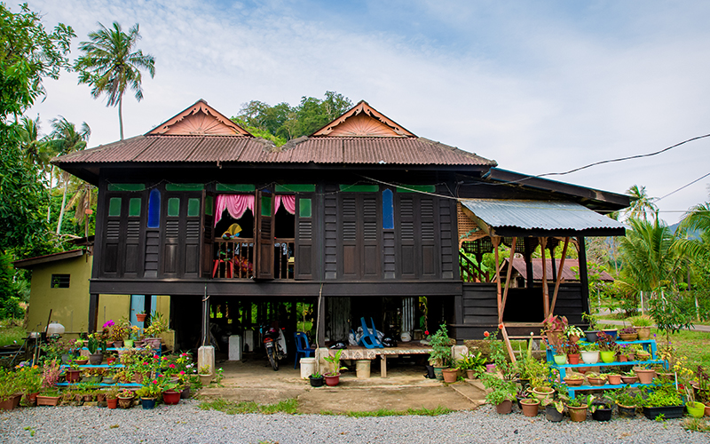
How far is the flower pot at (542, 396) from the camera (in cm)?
668.8
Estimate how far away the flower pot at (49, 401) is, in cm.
745.7
